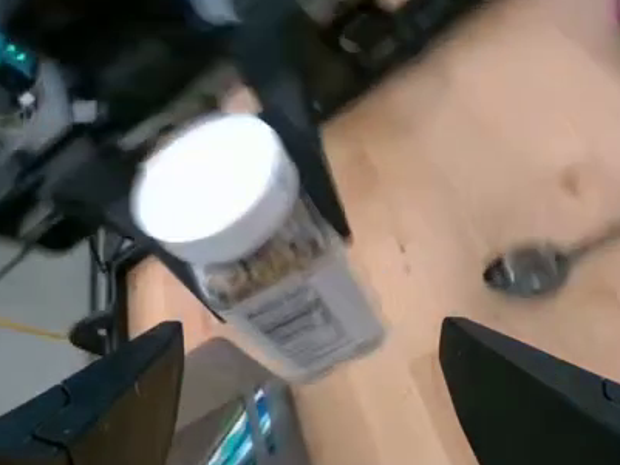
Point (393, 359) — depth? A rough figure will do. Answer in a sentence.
Point (393, 359) is at a depth of 15 inches.
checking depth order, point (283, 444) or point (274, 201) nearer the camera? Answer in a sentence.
Of point (283, 444) and point (274, 201), the one in front from the camera's view is point (274, 201).
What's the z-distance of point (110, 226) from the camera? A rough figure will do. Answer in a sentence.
The range from the camera to point (110, 226) is 7 inches.
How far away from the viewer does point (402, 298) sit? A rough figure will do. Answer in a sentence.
Along the camera's viewing axis, point (402, 298) is 16 inches out.
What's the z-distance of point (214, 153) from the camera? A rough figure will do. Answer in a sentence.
Point (214, 153) lies at roughly 5 inches from the camera.
